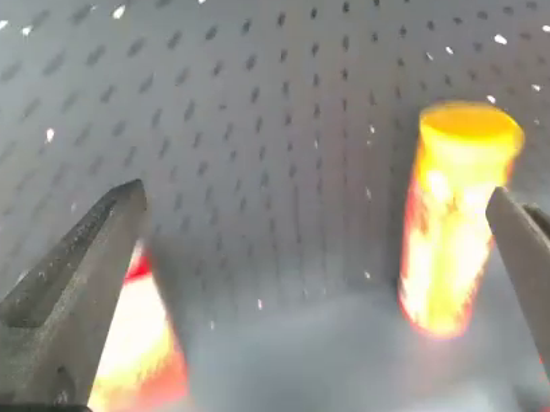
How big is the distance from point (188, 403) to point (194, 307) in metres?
0.091

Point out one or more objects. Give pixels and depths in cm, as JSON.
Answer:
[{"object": "blurred can", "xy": [456, 232], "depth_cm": 35.9}]

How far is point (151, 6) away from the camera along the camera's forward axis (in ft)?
0.954

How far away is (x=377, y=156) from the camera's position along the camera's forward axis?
16.33 inches

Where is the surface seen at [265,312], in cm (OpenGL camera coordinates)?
(-1.0, -10.9, -44.8)

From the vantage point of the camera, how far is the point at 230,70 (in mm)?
329

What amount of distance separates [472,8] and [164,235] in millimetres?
319

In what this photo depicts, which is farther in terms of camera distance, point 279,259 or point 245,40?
point 279,259

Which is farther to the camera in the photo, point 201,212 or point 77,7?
point 201,212

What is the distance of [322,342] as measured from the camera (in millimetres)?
419

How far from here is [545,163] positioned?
491mm

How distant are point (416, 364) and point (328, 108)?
0.801 ft

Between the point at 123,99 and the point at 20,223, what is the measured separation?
5.05 inches

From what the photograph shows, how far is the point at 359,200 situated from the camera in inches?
17.20

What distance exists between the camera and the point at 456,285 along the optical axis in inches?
15.45

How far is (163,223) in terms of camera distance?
1.237 ft

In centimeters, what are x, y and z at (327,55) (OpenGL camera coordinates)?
(4.1, 11.7, -34.5)
